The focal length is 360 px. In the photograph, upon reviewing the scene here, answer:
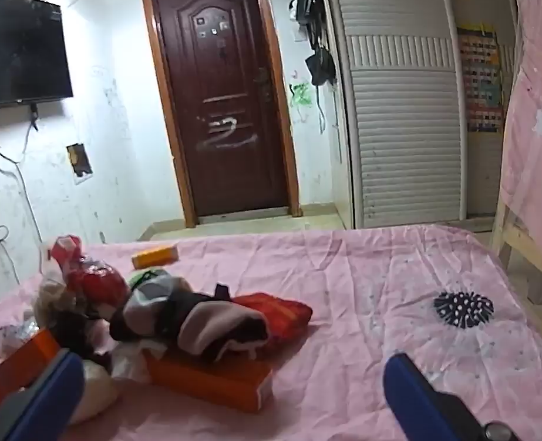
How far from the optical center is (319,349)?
9.72 inches

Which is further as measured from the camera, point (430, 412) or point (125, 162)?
point (125, 162)

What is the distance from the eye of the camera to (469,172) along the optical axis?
2063 millimetres

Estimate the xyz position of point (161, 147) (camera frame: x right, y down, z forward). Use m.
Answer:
(-0.814, -0.563, 2.622)

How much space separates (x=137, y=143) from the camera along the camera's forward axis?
2.591 m

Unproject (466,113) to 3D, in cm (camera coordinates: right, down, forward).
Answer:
(122.0, -68.5, 194.5)

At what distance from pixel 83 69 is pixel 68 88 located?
398 millimetres

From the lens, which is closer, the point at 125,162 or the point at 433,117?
the point at 433,117

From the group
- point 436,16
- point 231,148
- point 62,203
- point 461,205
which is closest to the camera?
point 62,203

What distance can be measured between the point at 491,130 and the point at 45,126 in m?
2.560

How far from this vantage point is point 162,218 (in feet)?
9.218

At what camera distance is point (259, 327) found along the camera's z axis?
21.3 centimetres

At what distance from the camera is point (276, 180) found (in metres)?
2.782

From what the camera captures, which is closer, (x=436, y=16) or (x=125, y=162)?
(x=436, y=16)

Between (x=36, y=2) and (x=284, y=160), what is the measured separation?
196.3cm

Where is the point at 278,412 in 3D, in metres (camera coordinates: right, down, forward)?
(0.007, 0.113, 0.193)

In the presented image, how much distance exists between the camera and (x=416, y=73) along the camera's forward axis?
1.849 meters

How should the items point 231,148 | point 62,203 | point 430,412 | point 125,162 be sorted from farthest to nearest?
point 231,148 → point 125,162 → point 62,203 → point 430,412

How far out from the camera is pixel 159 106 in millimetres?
2520

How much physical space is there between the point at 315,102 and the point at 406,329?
2.434 metres

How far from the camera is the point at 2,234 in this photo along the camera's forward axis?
112.6cm

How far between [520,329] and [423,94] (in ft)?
6.483

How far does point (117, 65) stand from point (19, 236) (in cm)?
168.8
